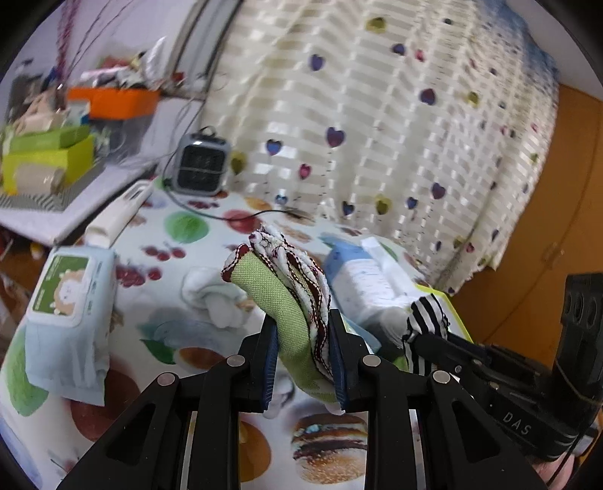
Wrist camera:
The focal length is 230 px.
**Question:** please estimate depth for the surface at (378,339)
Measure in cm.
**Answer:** Roughly 27.9 cm.

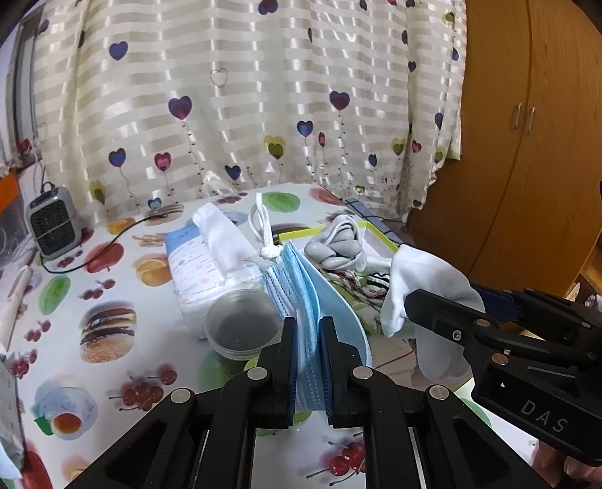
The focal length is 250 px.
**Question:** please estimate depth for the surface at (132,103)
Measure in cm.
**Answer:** Roughly 41.4 cm.

